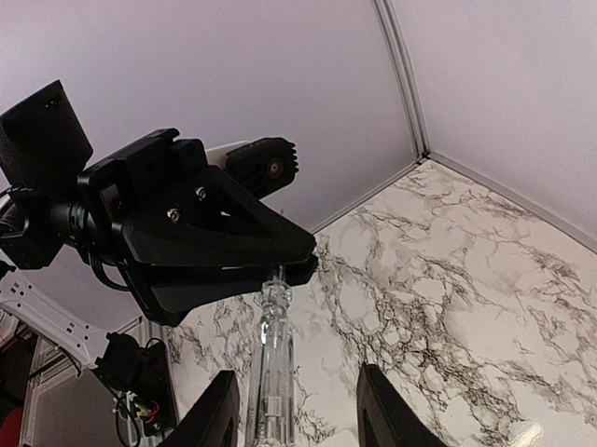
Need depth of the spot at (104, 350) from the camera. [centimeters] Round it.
~41 cm

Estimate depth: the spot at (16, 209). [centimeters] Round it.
~18 cm

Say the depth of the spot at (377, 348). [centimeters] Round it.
~43 cm

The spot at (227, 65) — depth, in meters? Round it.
~0.52 m

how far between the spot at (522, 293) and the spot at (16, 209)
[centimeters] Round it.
~59 cm

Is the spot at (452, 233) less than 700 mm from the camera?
yes

